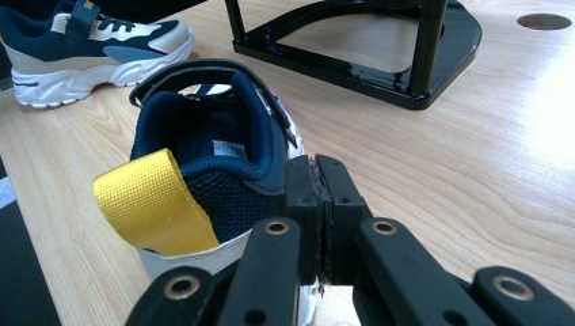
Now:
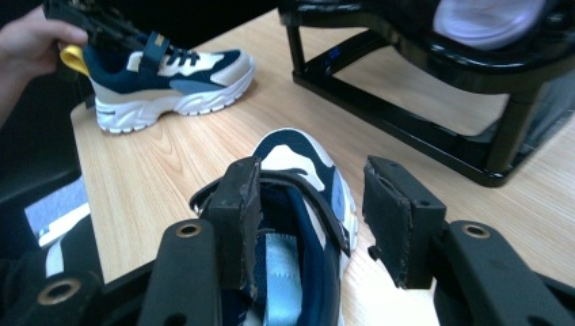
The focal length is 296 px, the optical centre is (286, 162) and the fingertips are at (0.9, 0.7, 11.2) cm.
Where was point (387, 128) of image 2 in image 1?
[324, 76]
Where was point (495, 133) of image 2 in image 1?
[415, 55]
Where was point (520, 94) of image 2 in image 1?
[427, 8]
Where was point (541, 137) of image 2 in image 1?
[455, 67]
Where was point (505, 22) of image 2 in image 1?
out of view
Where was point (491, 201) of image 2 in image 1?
[418, 120]
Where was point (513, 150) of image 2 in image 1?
[431, 72]
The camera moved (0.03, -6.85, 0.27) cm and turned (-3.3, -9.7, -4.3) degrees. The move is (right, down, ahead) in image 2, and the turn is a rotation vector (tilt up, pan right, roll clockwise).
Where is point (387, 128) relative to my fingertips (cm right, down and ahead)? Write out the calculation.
In image 1: (324, 76)
Lens distortion: small
With the camera's turn undone = (324, 76) rotated by (3.3, 9.7, 4.3) degrees = (385, 59)
Parallax in y = 59 − 128 = -69 px
Pixels from centre = 59 − 162 = -103 px
Depth = (focal length × move down − pixels from centre × move ahead) / parallax = (296 × (-6.85) − (-103) × 0.27) / (-69) = (-2027.6 − (-27.81)) / (-69) = -1999.79 / (-69) = 29.0 cm
Right of the camera = (x − centre x) × depth / focal length = (387 − 286) × 29.0 / 296 = 9.9 cm
Down from the camera = (y − centre y) × depth / focal length = (128 − 162) × 29.0 / 296 = -3.3 cm
From the fingertips = (right, down, depth) − fingertips = (9.9, -3.3, 29.0) − (0.9, 0.7, 11.2) = (9.0, -4.0, 17.8) cm
Is that point where the fingertips would close? no
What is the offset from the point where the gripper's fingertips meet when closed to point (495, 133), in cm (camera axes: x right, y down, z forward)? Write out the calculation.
In image 1: (415, 55)
Lens distortion: small
With the camera's turn undone = (415, 55) rotated by (3.3, 9.7, 4.3) degrees = (494, 37)
Parallax in y = 37 − 133 = -96 px
Pixels from centre = 37 − 162 = -125 px
Depth = (focal length × move down − pixels from centre × move ahead) / parallax = (296 × (-6.85) − (-125) × 0.27) / (-96) = (-2027.6 − (-33.75)) / (-96) = -1993.85 / (-96) = 20.8 cm
Right of the camera = (x − centre x) × depth / focal length = (495 − 286) × 20.8 / 296 = 14.7 cm
Down from the camera = (y − centre y) × depth / focal length = (133 − 162) × 20.8 / 296 = -2.0 cm
From the fingertips = (right, down, depth) − fingertips = (14.7, -2.0, 20.8) − (0.9, 0.7, 11.2) = (13.8, -2.7, 9.6) cm
Is that point where the fingertips would close? no
